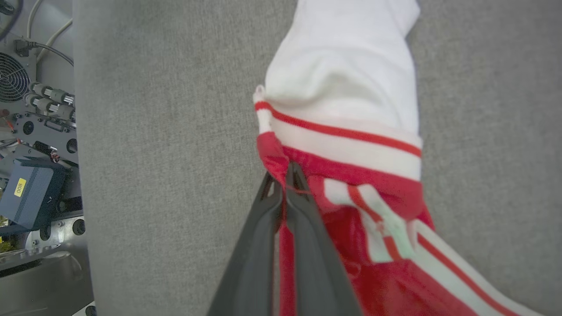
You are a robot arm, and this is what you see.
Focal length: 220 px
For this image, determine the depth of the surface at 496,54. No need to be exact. roughly 0.13 m
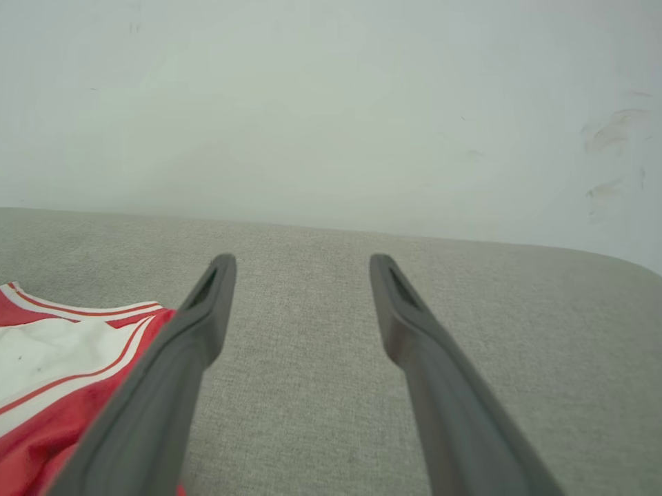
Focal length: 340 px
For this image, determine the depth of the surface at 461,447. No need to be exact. roughly 0.06 m
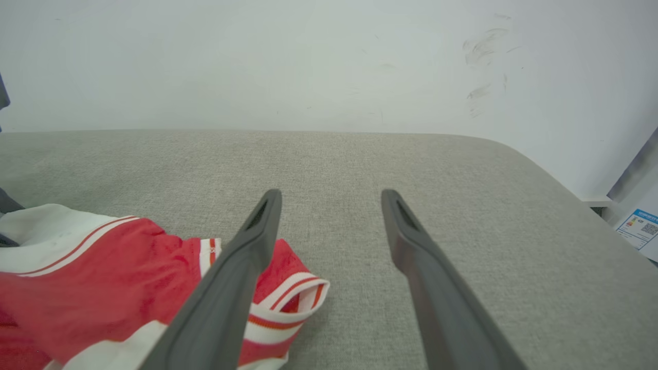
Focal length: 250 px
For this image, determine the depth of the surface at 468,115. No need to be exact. roughly 0.57 m
